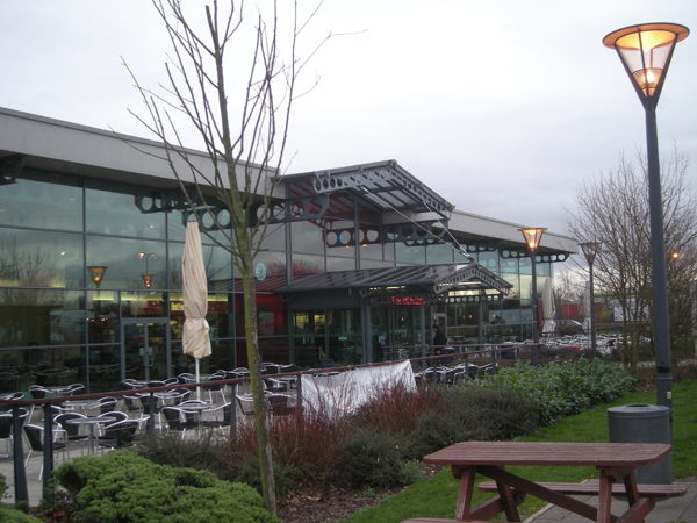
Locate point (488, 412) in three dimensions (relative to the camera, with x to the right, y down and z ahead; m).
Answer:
(2.02, 2.17, 9.80)

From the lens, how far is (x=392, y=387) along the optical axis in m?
9.80

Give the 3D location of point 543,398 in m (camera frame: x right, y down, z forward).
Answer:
(3.16, 2.21, 11.02)

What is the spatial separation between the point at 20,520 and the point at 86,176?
46.2 feet

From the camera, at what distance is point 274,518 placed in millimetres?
4816

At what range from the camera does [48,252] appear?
15.8 meters

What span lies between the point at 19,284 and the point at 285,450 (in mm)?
10515

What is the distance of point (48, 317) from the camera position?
15.6 m

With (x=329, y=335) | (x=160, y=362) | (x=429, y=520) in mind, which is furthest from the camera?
(x=329, y=335)

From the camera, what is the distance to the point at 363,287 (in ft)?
66.1

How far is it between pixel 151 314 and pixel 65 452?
10362 millimetres

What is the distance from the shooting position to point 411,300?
67.3ft

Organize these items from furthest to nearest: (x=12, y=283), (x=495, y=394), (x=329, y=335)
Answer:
1. (x=329, y=335)
2. (x=12, y=283)
3. (x=495, y=394)

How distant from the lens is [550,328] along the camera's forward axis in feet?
99.7

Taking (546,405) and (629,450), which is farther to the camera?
(546,405)

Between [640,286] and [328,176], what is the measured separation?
898 centimetres

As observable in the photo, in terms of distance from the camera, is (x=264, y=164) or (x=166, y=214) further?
(x=166, y=214)

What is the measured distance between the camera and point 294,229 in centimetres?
2253

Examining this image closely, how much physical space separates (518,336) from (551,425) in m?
23.9

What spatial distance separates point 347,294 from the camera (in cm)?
2095

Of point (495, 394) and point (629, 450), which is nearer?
point (629, 450)

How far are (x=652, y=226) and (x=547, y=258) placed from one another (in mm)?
33513

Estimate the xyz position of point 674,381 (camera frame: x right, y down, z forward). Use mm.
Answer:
(8121, 2997, 16938)
